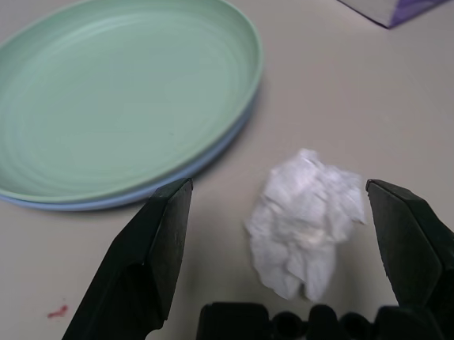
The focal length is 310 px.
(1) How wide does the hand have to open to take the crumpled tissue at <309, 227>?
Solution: 1.7in.
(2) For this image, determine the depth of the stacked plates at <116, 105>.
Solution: 8.1in.
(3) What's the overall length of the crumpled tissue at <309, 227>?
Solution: 2.7in.
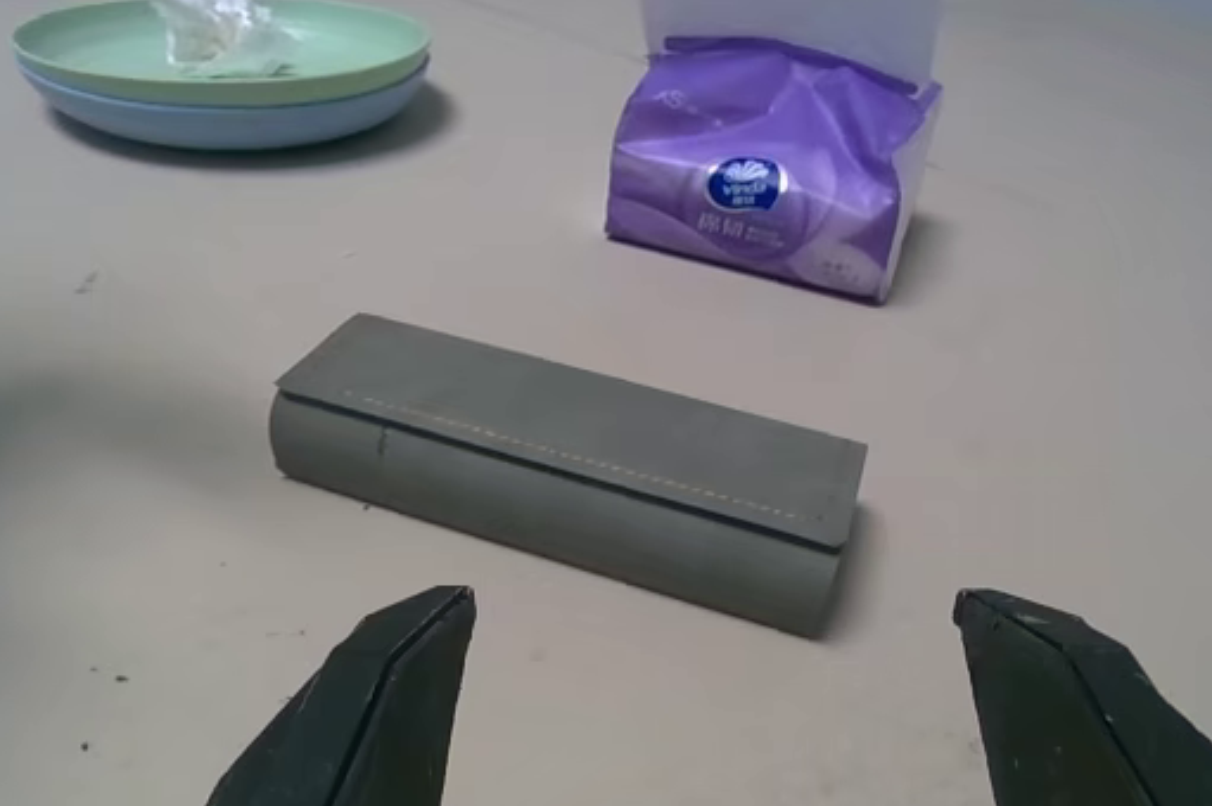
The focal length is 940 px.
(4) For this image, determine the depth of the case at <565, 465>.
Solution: 9.0in.
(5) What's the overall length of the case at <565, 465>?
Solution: 5.8in.
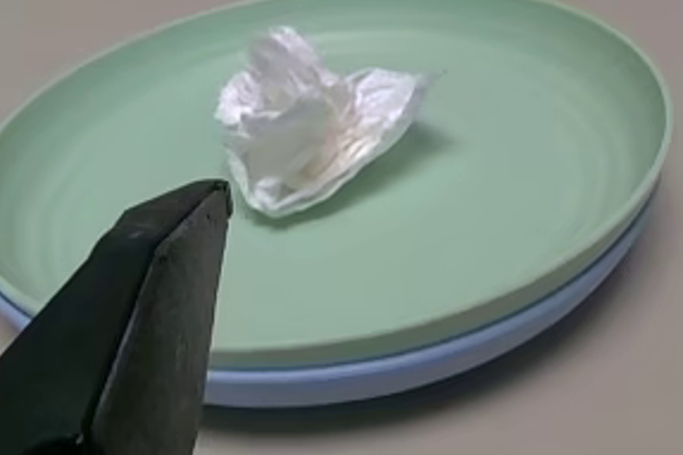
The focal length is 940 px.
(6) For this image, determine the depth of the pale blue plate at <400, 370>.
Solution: 7.6in.
